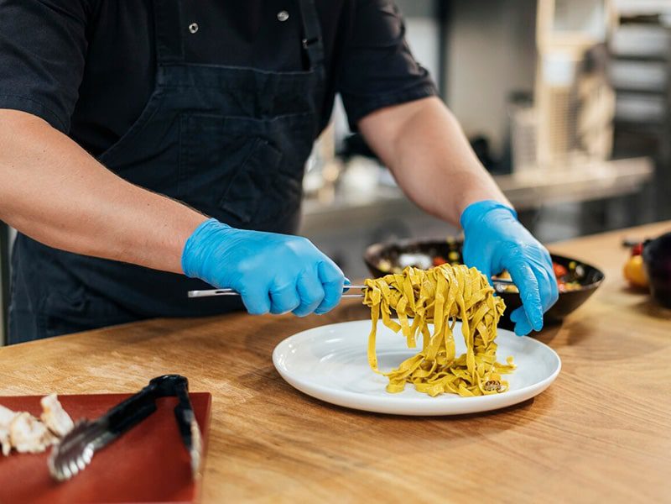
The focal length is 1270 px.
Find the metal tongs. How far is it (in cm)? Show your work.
Pixel: (345, 288)
Edge pixels: (189, 293), (513, 283)
Size in pixels = √((513 − 189)² + (293 − 283)²) = 324 px
Physical size ≈ 30.1 cm
Distance = focal length × physical size / size in pixels = 1270 × 30.1 / 324 = 118.0 cm
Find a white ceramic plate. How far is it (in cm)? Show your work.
Pixel: (366, 391)
Edge pixels: (273, 360), (554, 378)
Size in pixels = √((554 − 273)² + (378 − 360)²) = 282 px
Physical size ≈ 27.1 cm
Distance = focal length × physical size / size in pixels = 1270 × 27.1 / 282 = 122.0 cm
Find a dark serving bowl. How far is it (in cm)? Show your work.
Pixel: (454, 255)
Edge pixels: (366, 249), (593, 292)
Size in pixels = √((593 − 366)² + (292 − 249)²) = 231 px
Physical size ≈ 27.5 cm
Distance = focal length × physical size / size in pixels = 1270 × 27.5 / 231 = 151.2 cm
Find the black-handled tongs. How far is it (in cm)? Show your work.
Pixel: (122, 422)
Edge pixels: (49, 457), (189, 403)
Size in pixels = √((189 − 49)² + (457 − 403)²) = 150 px
Physical size ≈ 12.2 cm
Distance = focal length × physical size / size in pixels = 1270 × 12.2 / 150 = 103.3 cm
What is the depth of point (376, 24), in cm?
160.9
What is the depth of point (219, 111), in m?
1.453
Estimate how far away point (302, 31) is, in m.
1.514
